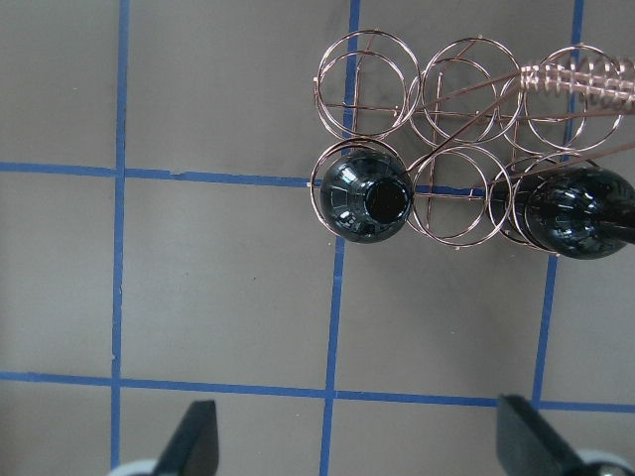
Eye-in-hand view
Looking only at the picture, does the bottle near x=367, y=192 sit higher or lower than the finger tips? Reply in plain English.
In the picture, the bottle near x=367, y=192 appears higher than the finger tips.
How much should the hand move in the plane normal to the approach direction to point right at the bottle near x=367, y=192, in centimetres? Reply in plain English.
Aligning the claw with the bottle near x=367, y=192 in the tool frame takes 1.4 cm right and 7.5 cm up.
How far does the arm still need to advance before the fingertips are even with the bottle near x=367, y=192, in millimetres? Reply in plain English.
Depth-wise, along the approach, the bottle near x=367, y=192 lies in front of the fingers by 95 mm.
